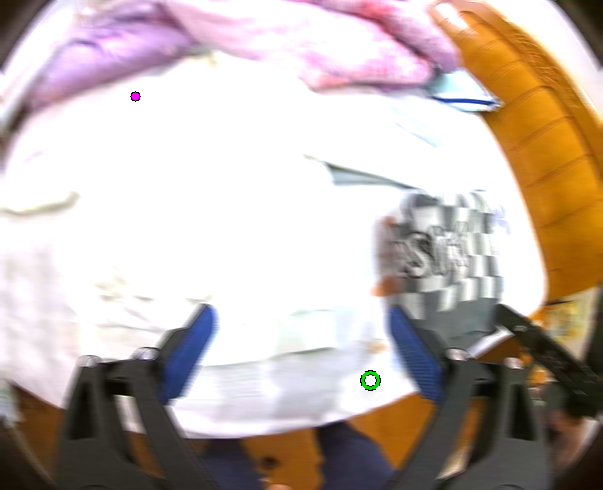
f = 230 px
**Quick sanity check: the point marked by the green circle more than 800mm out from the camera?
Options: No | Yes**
No

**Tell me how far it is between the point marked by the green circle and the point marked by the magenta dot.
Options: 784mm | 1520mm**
784mm

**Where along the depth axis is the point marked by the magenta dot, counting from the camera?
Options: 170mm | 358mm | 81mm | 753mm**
358mm

